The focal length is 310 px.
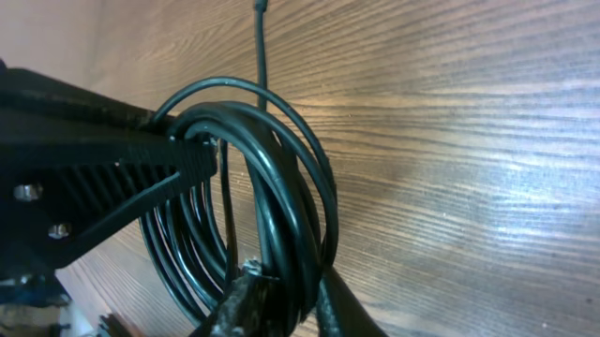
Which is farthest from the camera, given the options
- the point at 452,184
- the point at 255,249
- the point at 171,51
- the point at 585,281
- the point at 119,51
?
the point at 119,51

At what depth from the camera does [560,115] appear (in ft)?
0.579

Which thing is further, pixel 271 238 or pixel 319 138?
pixel 319 138

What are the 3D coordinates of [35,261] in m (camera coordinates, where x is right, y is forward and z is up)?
(-0.097, 0.112, -0.035)

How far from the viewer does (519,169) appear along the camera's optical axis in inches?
7.31

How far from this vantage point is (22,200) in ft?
0.330

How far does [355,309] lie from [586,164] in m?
0.182

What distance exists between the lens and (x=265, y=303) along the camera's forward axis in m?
0.076

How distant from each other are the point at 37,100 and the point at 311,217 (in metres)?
0.105

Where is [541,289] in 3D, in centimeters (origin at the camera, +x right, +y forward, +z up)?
(13.9, 17.2, -7.0)

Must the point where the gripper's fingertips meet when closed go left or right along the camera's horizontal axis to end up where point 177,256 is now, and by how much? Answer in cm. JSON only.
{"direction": "left", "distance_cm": 5.4}

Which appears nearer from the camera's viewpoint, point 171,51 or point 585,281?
point 585,281

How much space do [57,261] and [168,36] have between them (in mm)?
524

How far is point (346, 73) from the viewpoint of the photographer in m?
0.279

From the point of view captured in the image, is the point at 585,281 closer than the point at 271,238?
No

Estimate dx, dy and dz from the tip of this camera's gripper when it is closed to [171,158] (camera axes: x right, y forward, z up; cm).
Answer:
(-4.8, 2.2, 3.8)

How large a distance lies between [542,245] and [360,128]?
0.147 meters

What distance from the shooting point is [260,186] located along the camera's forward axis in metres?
0.090

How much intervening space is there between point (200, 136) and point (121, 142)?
28 millimetres

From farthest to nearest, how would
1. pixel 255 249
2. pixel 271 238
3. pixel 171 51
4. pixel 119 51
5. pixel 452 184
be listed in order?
pixel 119 51 > pixel 171 51 > pixel 255 249 > pixel 452 184 > pixel 271 238

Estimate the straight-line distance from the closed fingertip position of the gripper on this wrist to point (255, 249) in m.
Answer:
0.241

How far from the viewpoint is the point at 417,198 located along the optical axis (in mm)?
224

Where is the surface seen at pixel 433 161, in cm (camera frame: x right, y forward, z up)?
(9.9, 22.0, 0.4)

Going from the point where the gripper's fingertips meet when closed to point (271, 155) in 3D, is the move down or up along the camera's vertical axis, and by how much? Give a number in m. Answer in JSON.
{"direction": "up", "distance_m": 0.038}

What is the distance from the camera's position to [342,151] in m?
0.271

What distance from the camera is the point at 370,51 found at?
26.6 centimetres

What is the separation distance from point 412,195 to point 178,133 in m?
0.173
